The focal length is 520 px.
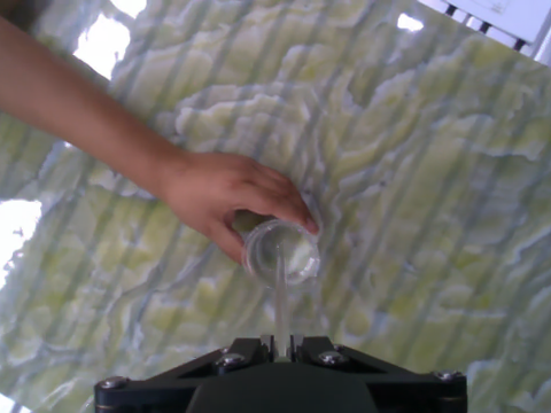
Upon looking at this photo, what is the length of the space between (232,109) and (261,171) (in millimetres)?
91

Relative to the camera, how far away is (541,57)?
0.535 meters

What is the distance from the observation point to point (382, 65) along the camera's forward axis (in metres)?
0.549

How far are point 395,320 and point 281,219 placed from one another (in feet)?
0.558

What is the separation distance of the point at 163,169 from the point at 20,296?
0.237m

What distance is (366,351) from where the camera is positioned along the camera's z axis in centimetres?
56.3

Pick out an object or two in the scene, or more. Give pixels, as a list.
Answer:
- beaker [281,252]
- thin glass rod [280,301]

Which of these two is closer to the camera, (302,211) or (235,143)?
(302,211)

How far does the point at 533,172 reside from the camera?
0.539 m

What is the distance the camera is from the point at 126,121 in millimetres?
522

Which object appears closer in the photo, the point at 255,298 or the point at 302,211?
the point at 302,211

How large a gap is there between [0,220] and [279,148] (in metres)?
0.324

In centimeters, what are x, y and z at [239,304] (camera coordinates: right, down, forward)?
(-4.0, 10.8, 57.4)

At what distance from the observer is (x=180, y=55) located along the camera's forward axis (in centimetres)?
56.9

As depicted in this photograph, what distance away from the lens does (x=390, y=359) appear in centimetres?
56.1

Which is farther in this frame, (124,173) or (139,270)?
(139,270)

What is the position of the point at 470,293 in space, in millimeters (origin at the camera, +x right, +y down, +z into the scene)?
(208, 92, 550)

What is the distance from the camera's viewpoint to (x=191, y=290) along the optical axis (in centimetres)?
57.8
